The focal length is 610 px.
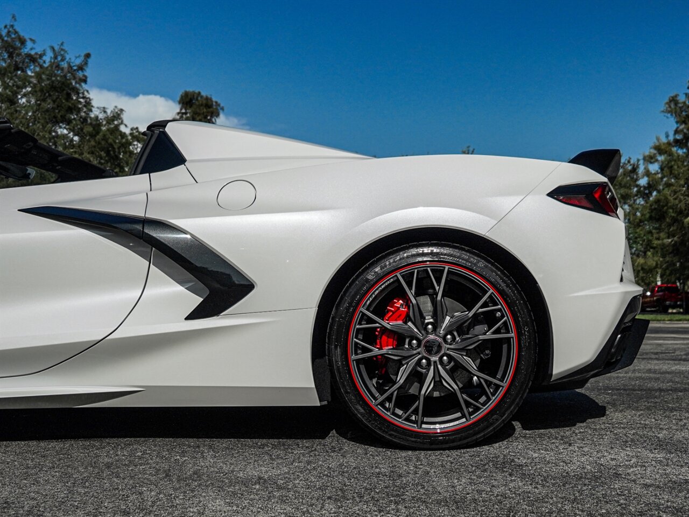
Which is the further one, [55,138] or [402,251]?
[55,138]

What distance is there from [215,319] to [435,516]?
104 cm

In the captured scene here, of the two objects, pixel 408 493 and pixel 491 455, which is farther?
pixel 491 455

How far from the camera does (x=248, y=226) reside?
2.23m

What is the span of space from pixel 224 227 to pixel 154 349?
508mm

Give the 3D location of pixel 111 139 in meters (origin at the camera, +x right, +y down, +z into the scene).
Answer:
(-8.71, -4.44, 22.78)

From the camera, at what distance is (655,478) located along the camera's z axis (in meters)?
1.83

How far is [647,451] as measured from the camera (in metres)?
2.12

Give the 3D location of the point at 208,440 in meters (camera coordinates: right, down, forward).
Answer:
(-0.53, 0.71, 2.37)

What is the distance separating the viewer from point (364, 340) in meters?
2.26

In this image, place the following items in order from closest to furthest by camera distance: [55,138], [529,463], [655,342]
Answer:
[529,463], [655,342], [55,138]

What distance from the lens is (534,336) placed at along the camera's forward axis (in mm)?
2217

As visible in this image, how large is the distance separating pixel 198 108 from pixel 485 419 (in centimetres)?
2911

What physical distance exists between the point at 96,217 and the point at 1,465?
0.91 metres

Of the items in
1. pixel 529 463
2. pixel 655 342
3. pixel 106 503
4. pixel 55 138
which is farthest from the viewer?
pixel 55 138

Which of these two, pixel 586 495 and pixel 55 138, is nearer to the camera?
pixel 586 495

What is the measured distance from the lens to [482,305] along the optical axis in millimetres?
2229

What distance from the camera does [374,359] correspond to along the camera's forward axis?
2.32 metres

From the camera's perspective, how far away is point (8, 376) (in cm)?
222

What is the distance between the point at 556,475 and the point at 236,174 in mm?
1553

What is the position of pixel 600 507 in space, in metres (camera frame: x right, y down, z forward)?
(0.68, 0.66, 1.61)

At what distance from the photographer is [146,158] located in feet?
8.43

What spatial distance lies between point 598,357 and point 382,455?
861 millimetres
